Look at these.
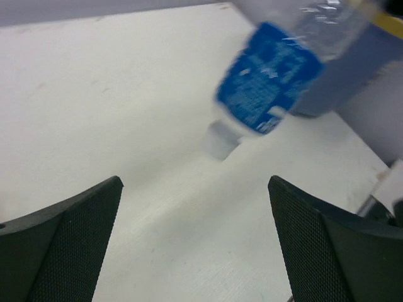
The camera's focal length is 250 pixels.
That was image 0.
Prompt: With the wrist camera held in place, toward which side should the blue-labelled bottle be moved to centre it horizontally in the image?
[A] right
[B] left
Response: B

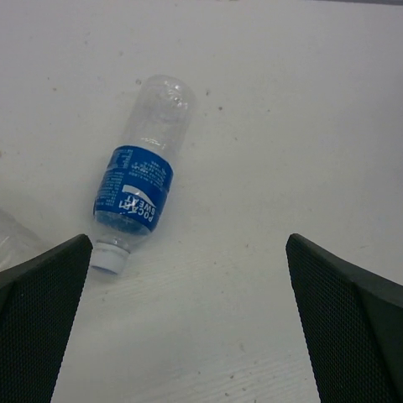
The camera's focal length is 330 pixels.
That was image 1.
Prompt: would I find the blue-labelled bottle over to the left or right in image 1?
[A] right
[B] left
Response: B

